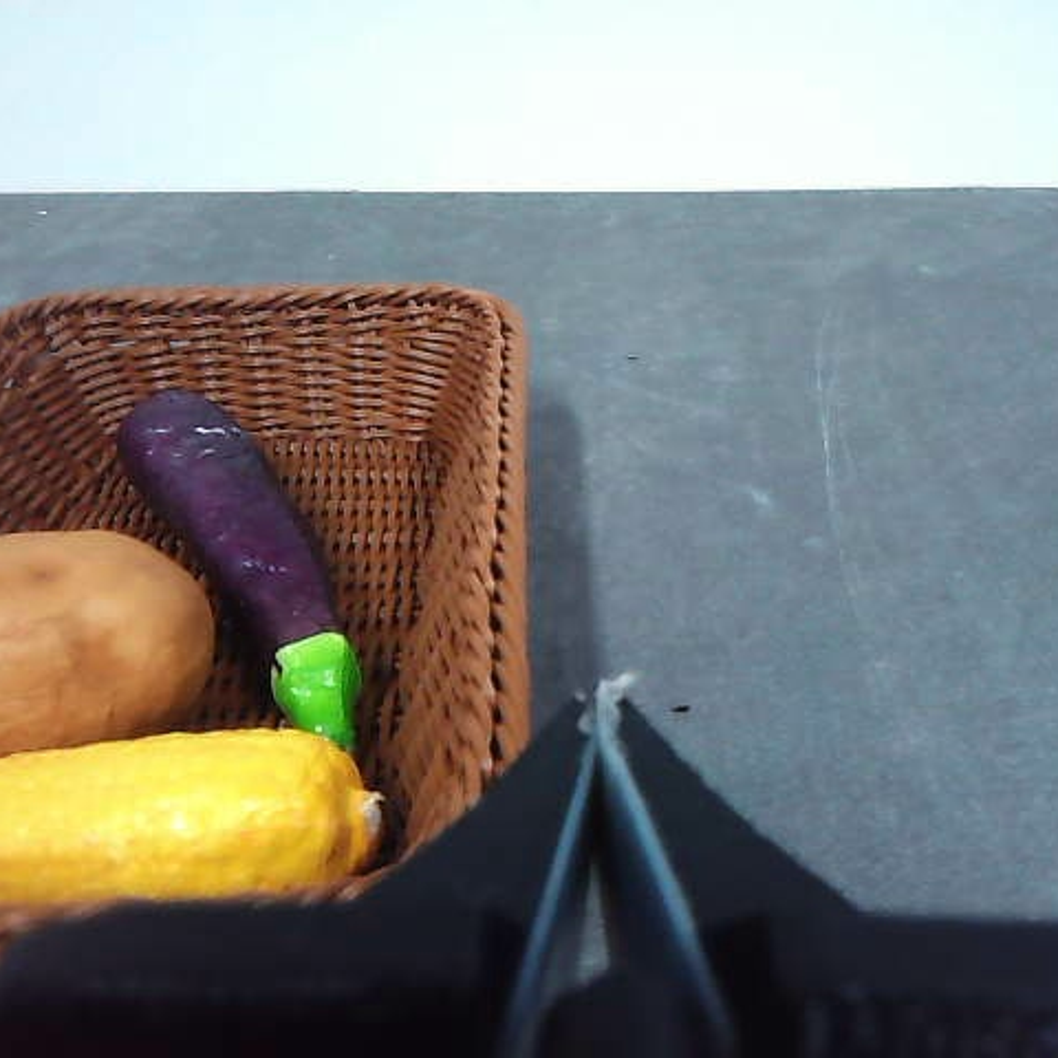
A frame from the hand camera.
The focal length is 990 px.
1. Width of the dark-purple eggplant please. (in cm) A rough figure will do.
3 cm
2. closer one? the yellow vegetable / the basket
The yellow vegetable
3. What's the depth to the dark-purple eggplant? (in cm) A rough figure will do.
28 cm
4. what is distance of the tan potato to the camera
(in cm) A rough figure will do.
22 cm
